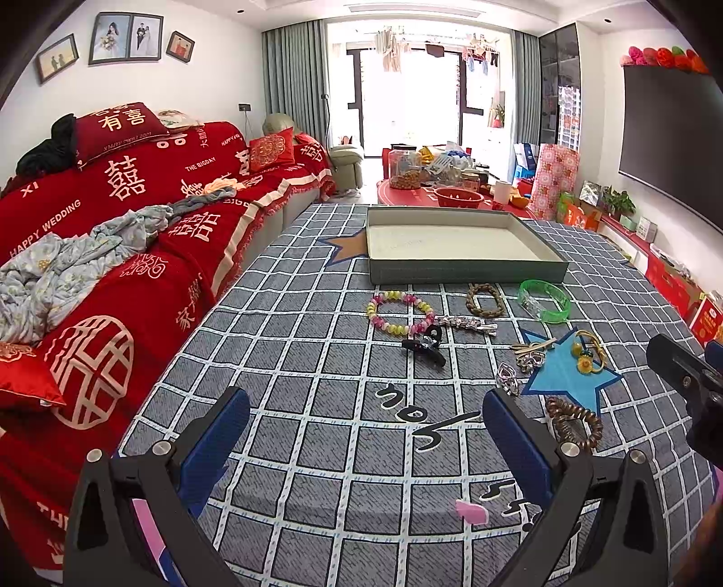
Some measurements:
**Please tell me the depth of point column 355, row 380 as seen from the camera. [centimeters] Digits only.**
23

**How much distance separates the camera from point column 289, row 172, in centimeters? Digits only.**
168

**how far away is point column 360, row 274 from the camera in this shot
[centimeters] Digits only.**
36

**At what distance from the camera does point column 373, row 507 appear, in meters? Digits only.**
0.14

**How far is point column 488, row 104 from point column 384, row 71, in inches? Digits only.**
71

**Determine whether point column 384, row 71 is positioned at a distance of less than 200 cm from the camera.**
No.

